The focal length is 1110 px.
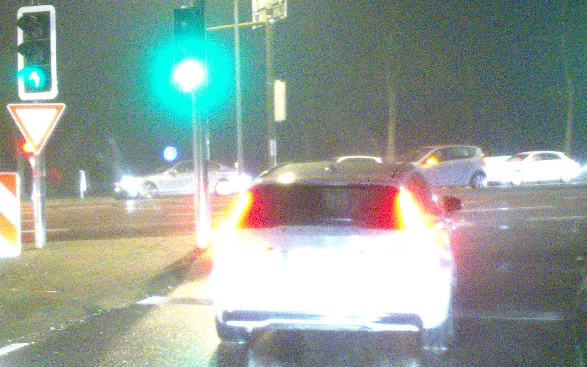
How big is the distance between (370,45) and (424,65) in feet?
10.8

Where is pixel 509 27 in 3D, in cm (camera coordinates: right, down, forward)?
(1277, -919, 6543)

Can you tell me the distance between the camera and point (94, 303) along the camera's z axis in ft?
34.7

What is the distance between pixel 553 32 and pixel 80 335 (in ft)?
169

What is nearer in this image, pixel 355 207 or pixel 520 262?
pixel 355 207

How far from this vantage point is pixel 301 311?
25.0 feet

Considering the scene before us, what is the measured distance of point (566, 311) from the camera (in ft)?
35.1

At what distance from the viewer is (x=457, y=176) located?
3732 centimetres

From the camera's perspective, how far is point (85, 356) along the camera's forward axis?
8.43m

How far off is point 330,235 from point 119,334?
8.45 feet

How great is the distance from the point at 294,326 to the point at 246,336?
343 mm

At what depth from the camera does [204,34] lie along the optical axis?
3760cm

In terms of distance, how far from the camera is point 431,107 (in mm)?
53879

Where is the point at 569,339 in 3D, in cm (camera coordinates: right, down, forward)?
(231, 130, 927)

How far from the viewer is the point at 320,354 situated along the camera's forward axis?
321 inches

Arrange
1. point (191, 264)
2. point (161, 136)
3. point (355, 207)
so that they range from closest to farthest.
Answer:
point (355, 207) → point (191, 264) → point (161, 136)

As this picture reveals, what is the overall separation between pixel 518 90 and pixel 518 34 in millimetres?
3525

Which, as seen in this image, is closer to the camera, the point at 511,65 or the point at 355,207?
the point at 355,207

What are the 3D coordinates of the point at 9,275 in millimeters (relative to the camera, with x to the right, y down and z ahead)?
(-3293, 1062, 12814)

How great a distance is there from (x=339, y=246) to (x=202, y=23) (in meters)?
30.8

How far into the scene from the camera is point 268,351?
8.06m

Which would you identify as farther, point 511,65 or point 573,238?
point 511,65

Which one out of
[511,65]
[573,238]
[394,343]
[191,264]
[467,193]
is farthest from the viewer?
[511,65]
